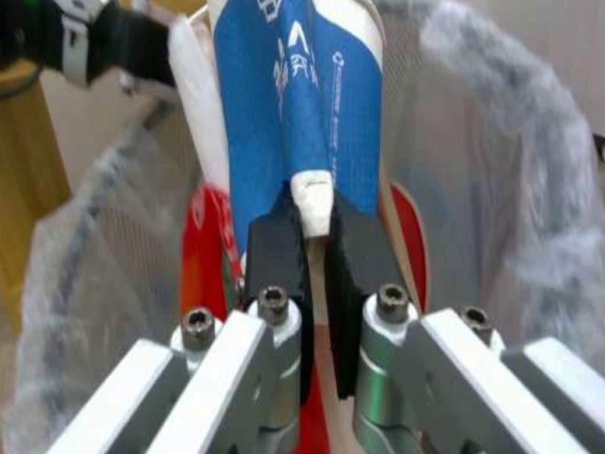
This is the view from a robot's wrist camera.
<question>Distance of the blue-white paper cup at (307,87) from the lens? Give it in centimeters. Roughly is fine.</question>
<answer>12 cm</answer>
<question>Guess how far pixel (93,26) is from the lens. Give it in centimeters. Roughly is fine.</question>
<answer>18 cm</answer>
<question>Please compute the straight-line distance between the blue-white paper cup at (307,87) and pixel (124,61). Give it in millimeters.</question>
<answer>119 mm</answer>
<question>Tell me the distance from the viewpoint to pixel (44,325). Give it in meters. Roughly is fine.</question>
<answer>0.16 m</answer>
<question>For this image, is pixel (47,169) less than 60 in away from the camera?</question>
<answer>Yes</answer>
